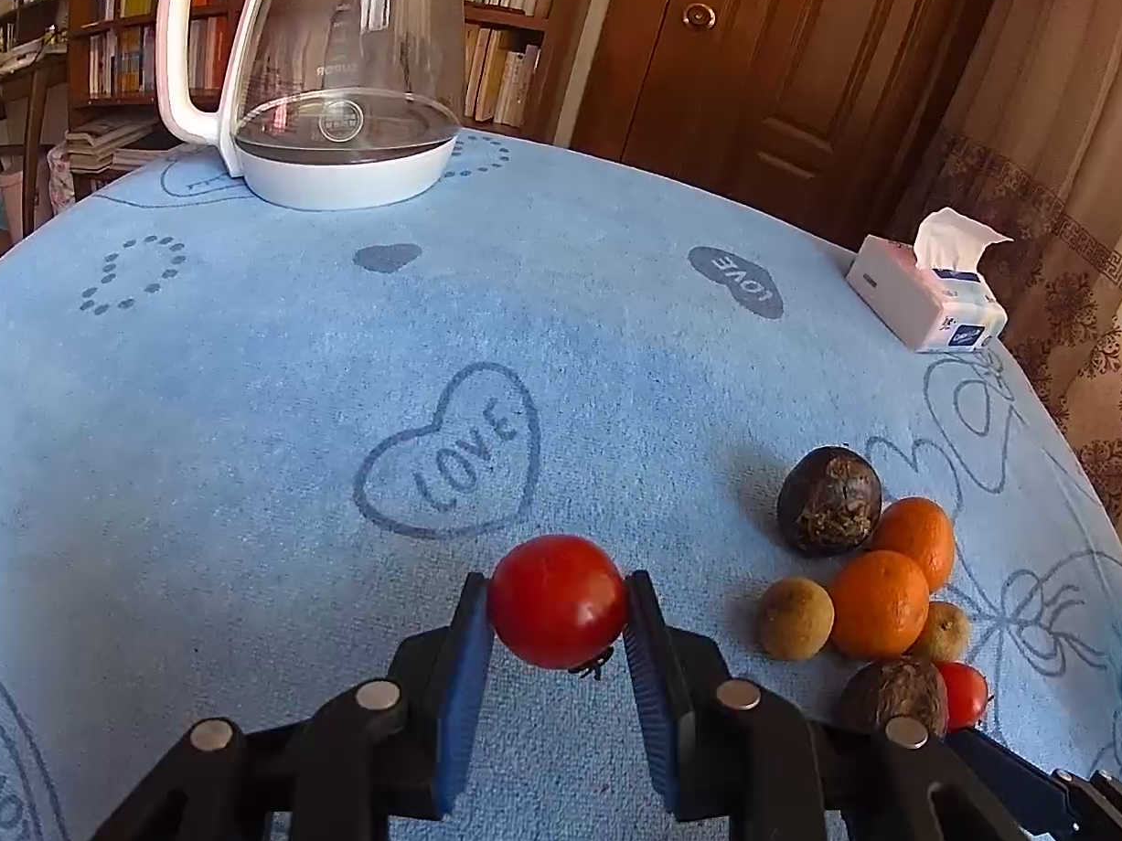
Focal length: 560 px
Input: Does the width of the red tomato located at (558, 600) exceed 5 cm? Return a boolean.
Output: False
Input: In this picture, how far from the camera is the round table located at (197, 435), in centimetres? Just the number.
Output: 16
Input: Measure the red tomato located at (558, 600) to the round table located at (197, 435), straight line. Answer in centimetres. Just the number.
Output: 14
